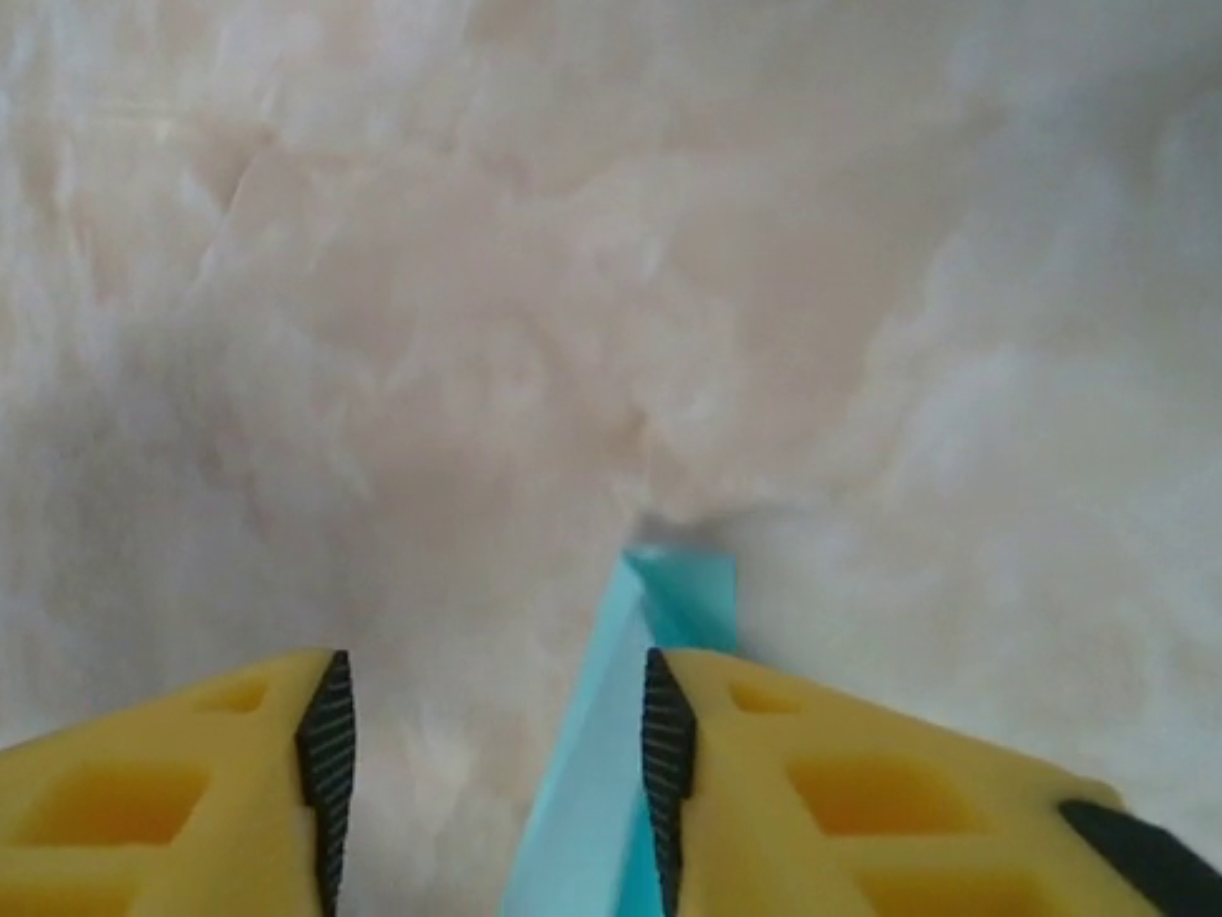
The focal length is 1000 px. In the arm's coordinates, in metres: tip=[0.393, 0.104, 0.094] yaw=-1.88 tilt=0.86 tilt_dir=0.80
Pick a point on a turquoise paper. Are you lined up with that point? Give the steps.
Turquoise paper: pixel (585, 865)
Where the gripper would land if it went straight down: (887, 512)
Gap right in the picture ≈ -0.058 m
Gap up in the picture ≈ -0.086 m
Picture right, in the arm's axes = (cos(yaw), sin(yaw)) = (cos(-1.88), sin(-1.88)) = (-0.304, -0.953)
Picture up, in the arm's axes = (-sin(yaw), cos(yaw)) = (0.953, -0.304)
Move = gap right × picture right + gap up × picture up = -0.058 × (-0.304, -0.953) + (-0.086) × (0.953, -0.304) = (-0.064, 0.081) m
Target = tip + move = (0.393, 0.104) + (-0.064, 0.081) = (0.329, 0.185) m
Distance to move = √((-0.064)² + 0.081²) = 0.103 m
Lined up (within 0.02 m)? 0.103 ≥ 0.02, so no
